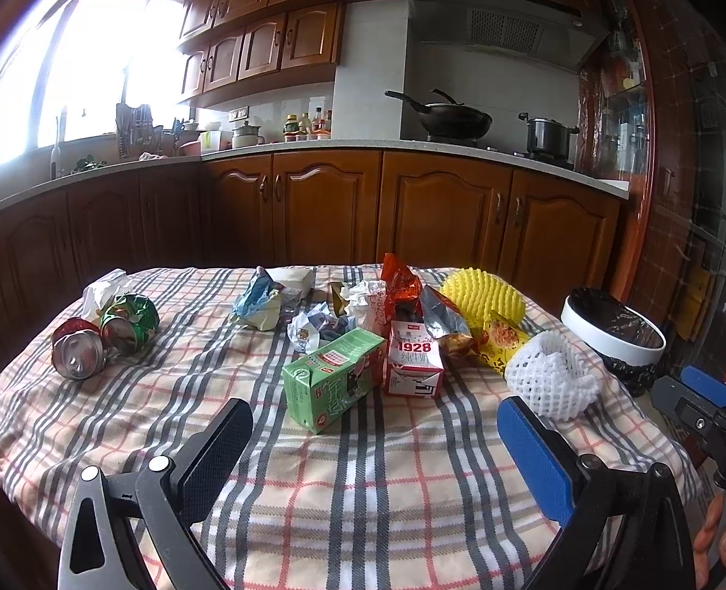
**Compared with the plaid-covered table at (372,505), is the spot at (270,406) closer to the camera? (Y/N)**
N.

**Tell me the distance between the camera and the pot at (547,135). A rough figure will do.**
91 cm.

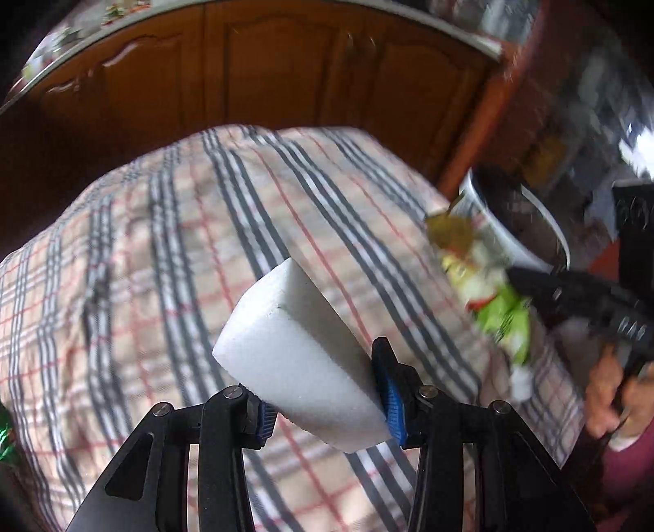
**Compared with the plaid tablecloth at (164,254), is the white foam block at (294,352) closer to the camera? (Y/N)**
Y.

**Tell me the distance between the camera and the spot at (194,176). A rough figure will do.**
18 cm.

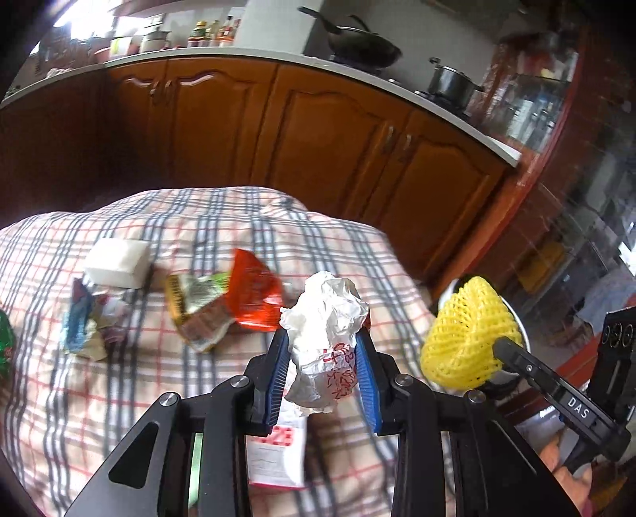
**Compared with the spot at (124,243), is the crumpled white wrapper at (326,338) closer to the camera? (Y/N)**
Y.

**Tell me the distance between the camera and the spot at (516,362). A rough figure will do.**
13 cm.

